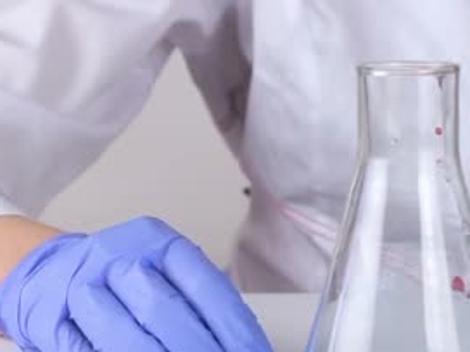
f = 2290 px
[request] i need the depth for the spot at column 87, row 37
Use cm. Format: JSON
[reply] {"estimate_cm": 120.1}
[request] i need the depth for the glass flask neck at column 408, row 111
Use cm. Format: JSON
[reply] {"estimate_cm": 79.7}
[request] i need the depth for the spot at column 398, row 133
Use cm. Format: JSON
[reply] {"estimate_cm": 79.9}
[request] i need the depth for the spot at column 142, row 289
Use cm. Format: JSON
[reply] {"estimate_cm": 91.9}
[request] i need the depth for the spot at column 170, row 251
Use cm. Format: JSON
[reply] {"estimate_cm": 93.3}
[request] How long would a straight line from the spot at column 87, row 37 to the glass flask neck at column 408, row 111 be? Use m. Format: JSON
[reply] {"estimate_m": 0.445}
